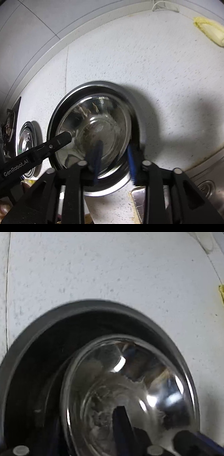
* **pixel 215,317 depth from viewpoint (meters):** 0.40
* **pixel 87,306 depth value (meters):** 0.14
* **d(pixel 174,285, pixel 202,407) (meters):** 0.21
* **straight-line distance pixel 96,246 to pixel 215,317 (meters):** 0.29
